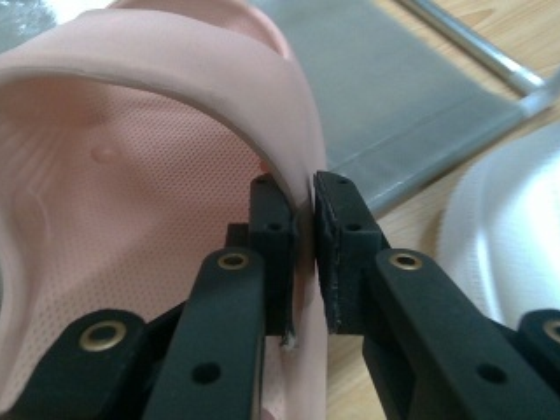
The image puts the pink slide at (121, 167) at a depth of 15.8 cm.
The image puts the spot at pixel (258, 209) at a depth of 8.9 cm.
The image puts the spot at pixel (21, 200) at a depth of 11.9 cm.
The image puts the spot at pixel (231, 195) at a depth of 15.6 cm.
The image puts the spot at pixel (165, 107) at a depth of 16.5 cm.
